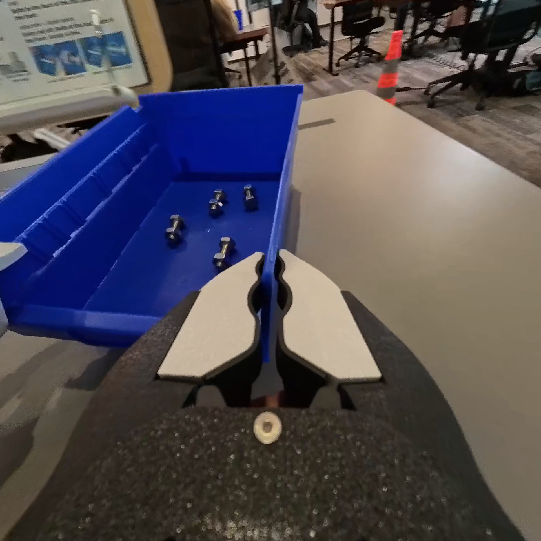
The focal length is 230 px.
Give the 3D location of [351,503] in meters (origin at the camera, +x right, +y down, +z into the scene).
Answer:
(0.014, 0.041, 0.040)

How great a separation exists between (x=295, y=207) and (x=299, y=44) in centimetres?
657.5

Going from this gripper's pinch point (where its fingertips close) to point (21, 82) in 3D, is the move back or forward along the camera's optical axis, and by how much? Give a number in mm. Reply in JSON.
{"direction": "forward", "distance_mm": 169}

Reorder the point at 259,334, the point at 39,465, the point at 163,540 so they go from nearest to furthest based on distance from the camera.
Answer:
1. the point at 163,540
2. the point at 259,334
3. the point at 39,465

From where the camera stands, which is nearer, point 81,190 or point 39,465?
point 39,465

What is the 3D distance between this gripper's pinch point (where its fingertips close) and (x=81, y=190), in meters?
0.206

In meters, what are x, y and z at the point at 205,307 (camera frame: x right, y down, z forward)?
(-0.025, 0.014, 0.086)

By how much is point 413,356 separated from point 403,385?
12 mm

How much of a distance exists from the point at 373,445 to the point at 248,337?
4.3 cm

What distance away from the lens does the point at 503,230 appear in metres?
0.235

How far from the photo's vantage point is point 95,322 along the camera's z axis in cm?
14.1

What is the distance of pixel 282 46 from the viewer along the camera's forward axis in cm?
487.4

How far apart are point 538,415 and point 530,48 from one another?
4652mm

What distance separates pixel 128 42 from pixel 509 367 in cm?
54.5

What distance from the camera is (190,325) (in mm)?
79

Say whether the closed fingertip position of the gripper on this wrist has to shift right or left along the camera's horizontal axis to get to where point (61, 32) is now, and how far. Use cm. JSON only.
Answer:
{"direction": "left", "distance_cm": 27.6}

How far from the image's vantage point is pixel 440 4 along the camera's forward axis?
284.3 centimetres

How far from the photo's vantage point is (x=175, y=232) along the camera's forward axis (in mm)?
258

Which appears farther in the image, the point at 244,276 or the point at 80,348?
the point at 80,348

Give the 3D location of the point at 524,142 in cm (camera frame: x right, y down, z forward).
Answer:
(179.9, -90.6, 160.6)

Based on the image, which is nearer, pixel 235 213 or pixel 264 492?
pixel 264 492

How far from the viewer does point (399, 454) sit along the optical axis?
0.045m

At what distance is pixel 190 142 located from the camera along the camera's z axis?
32.4 cm

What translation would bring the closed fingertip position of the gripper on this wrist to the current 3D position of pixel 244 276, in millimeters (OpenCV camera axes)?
(-11, 12, -40)

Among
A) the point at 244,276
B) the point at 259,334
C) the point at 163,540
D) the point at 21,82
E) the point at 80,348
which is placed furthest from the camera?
the point at 21,82

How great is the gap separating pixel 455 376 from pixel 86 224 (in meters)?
0.337

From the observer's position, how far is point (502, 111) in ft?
6.396
